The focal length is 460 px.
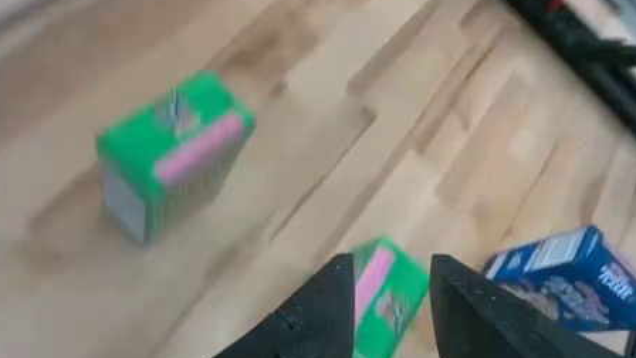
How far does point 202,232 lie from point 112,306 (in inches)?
3.00

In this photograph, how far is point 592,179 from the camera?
52.7cm

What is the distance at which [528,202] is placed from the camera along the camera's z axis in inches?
18.79

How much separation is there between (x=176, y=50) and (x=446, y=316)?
35.7 centimetres

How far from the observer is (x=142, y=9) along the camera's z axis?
1.282ft

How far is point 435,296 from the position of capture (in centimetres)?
9.8

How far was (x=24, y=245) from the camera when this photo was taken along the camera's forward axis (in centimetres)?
30.5

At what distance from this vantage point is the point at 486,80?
51.4 centimetres

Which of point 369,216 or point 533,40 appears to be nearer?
point 369,216

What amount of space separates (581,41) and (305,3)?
353 mm

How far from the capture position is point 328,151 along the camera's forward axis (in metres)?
0.409

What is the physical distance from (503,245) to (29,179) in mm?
403

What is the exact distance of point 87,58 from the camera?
1.182 feet

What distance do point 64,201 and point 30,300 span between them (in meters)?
0.067

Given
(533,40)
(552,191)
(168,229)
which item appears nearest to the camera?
(168,229)

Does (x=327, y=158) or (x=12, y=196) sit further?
(x=327, y=158)

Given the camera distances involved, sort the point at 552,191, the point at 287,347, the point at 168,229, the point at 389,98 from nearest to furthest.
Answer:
the point at 287,347 → the point at 168,229 → the point at 389,98 → the point at 552,191

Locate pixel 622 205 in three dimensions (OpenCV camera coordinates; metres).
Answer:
(0.373, 0.032, 0.533)

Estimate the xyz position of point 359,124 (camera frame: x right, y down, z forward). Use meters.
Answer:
(0.040, -0.051, 0.431)

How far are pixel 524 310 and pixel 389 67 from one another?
16.48 inches

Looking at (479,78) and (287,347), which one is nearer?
(287,347)

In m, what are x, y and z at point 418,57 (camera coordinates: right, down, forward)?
(0.107, -0.129, 0.487)

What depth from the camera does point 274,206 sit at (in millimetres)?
374
